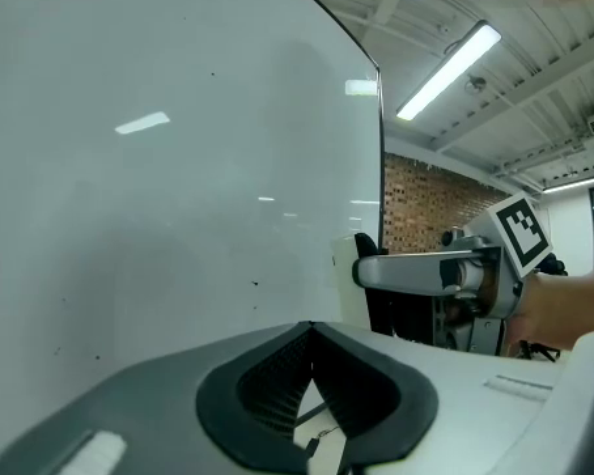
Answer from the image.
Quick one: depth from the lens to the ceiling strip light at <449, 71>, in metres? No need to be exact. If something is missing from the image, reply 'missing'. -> 0.93 m.
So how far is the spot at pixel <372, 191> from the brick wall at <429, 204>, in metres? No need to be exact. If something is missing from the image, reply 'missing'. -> 2.48 m.
